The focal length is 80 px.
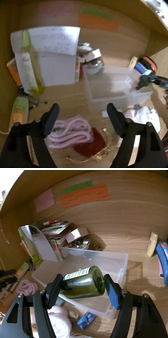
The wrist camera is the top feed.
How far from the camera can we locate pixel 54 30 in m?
0.144

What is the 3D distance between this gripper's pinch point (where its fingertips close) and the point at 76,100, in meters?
0.134

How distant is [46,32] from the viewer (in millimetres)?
146

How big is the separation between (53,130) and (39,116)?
2.88 inches

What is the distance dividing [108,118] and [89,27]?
369 millimetres

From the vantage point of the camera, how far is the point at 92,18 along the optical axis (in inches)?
10.23

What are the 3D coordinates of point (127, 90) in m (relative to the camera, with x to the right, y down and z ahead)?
(0.200, 0.032, 0.323)

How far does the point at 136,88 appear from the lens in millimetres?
197

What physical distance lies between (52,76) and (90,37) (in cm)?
24.5

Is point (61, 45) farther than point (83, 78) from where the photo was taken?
No

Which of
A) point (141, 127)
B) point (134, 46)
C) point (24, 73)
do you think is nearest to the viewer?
point (141, 127)

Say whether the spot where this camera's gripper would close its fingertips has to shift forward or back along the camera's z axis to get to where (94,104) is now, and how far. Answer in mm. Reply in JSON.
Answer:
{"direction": "forward", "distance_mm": 66}

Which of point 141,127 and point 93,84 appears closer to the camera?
point 141,127

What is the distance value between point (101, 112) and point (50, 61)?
0.755 ft

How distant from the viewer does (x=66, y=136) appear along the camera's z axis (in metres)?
0.149

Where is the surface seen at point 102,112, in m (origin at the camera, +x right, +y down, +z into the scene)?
(0.056, 0.086, 0.228)

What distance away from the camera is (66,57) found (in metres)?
0.237

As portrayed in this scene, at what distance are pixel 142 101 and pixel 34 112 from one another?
0.409 metres

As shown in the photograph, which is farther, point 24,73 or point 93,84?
point 93,84

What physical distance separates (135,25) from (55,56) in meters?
0.478

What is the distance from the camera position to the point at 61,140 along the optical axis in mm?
140

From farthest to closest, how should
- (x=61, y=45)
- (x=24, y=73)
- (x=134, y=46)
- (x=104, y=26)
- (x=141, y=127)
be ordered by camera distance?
(x=134, y=46)
(x=104, y=26)
(x=24, y=73)
(x=61, y=45)
(x=141, y=127)

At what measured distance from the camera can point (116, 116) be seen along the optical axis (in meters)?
0.078

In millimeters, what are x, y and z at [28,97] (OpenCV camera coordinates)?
(-189, 46, 223)

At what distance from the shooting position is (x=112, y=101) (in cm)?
20.0

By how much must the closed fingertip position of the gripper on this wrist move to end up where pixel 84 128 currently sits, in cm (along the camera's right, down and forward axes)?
(0.1, 7.4, 4.1)

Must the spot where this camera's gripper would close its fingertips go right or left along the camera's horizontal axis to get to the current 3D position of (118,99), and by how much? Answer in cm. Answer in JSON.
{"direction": "right", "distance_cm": 9.2}
